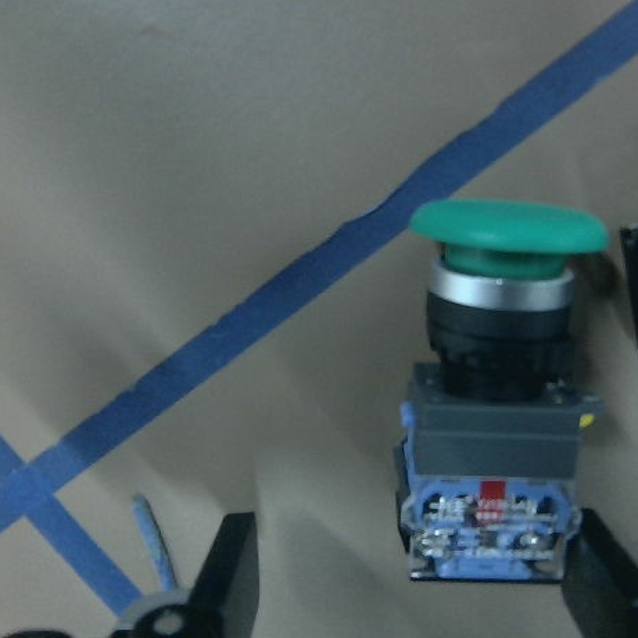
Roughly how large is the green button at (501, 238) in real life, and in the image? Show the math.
Real span ≈ 3.5 cm
Edges: (417, 232), (605, 246)
Span in pixels = √((605 - 417)² + (246 - 232)²) = 189 px
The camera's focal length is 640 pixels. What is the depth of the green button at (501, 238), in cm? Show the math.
Distance from the camera = focal length · real span / span in pixels = 640 · 3.5 / 189 = 11.9 cm
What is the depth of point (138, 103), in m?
0.147
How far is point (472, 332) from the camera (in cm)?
12.4
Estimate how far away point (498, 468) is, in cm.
12.9
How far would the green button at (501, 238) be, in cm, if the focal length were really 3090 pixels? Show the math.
Distance from the camera = focal length · real span / span in pixels = 3090 · 3.5 / 189 = 57.2 cm
